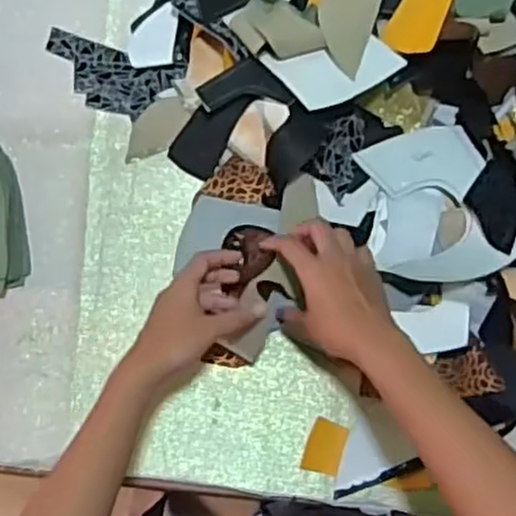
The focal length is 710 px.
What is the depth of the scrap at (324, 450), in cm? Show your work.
Edge pixels: (332, 421), (316, 472)
Physical size ≈ 5.1 cm
Size in pixels = √((332 − 316)² + (472 − 421)²) = 53 px
Distance from the camera = focal length × physical size / size in pixels = 710 × 5.1 / 53 = 68.3 cm
